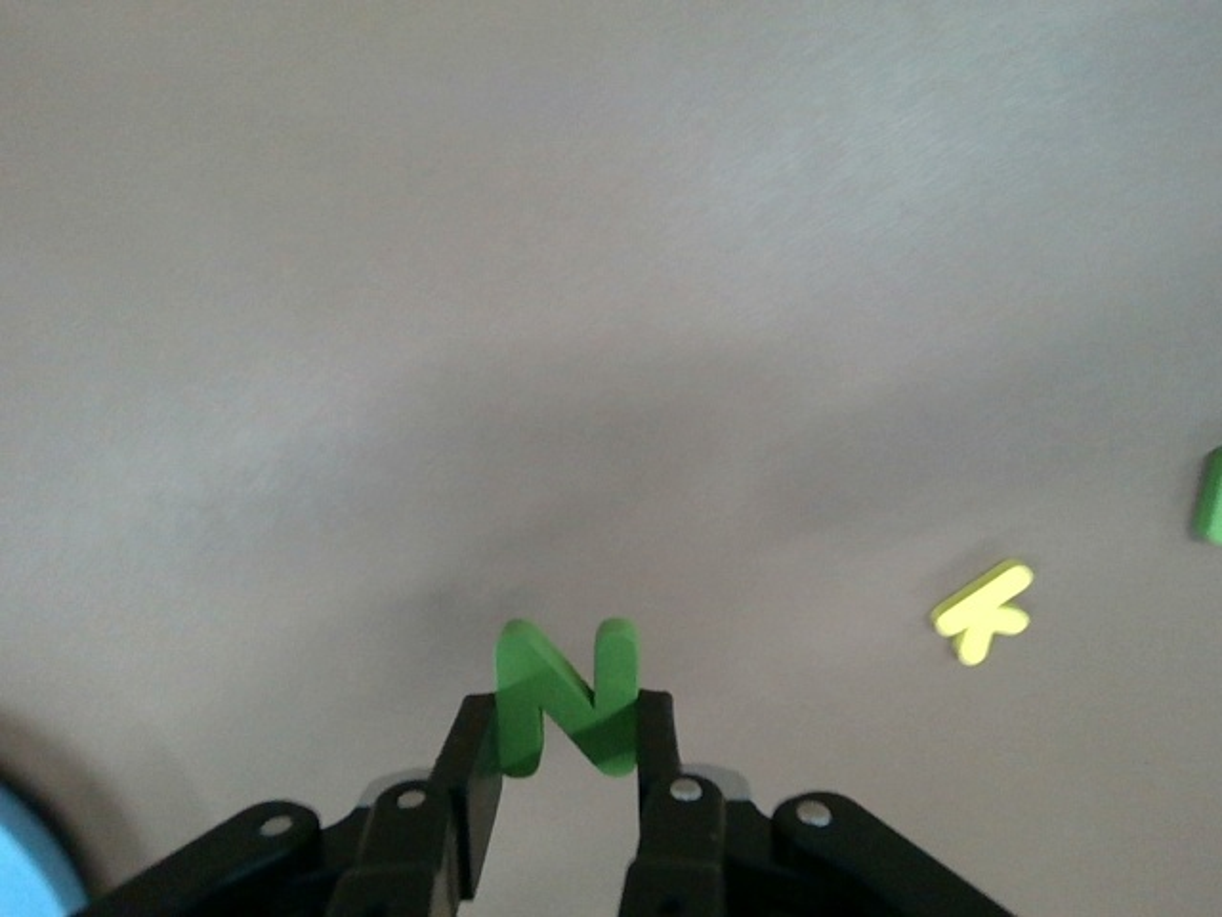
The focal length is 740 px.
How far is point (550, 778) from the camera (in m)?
0.281
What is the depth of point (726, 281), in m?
0.236
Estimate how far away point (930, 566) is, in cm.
24.9
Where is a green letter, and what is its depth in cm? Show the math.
Pixel: (537, 679)
Endpoints: (497, 699), (636, 696)
Size in pixels = sqrt((636 - 497)^2 + (699 - 696)^2) = 139 px
Real size ≈ 2.8 cm
Depth = focal length * real size / size in pixels = 740 * 2.8 / 139 = 14.9 cm
